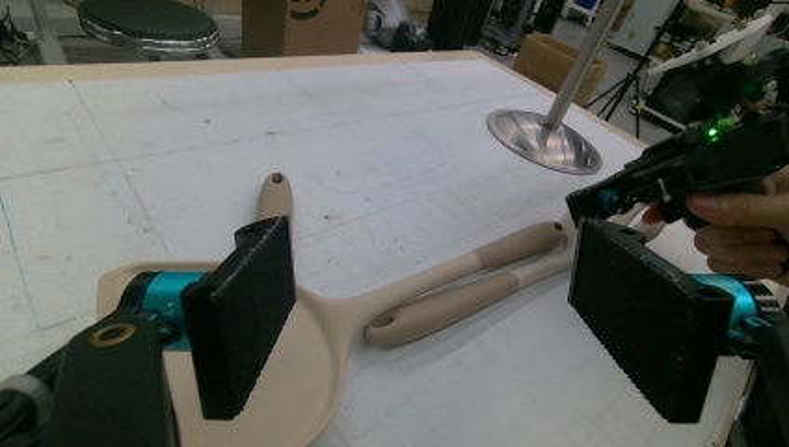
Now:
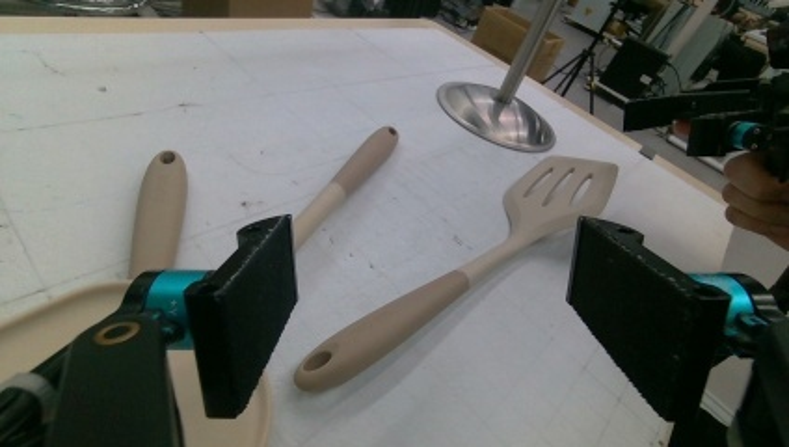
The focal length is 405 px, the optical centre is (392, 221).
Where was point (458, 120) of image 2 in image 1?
[508, 144]
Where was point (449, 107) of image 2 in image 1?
[499, 132]
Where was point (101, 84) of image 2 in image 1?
[206, 117]
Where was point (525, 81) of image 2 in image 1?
[571, 106]
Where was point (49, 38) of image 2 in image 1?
[164, 80]
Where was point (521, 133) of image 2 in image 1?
[568, 156]
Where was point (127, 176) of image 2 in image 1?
[233, 192]
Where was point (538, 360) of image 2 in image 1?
[591, 361]
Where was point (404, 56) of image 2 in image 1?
[455, 87]
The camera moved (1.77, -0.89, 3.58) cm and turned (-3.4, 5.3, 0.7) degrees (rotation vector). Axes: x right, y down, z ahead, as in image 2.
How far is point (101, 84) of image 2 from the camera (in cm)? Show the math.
Same point in image 1: (206, 117)
Lens distortion: small
Without the rotation = (206, 117) rotated by (3.4, -5.3, -0.7) degrees = (153, 88)
Disparity in x = 153 - 101 = 52 px
Pixels from centre = 153 - 392 = -239 px
Depth = (focal length * move right - pixels from centre * move ahead) / disparity = (405 * 1.77 - (-239) * 3.58) / 52 = (716.85 - (-855.62)) / 52 = 1572.47 / 52 = 30.2 cm
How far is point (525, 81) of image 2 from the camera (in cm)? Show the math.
Same point in image 1: (571, 106)
Lens distortion: small
Without the rotation = (571, 106) rotated by (3.4, -5.3, -0.7) degrees = (529, 82)
Disparity in x = 529 - 525 = 4 px, too small to triangulate
Depth by eye: about 63.0 cm
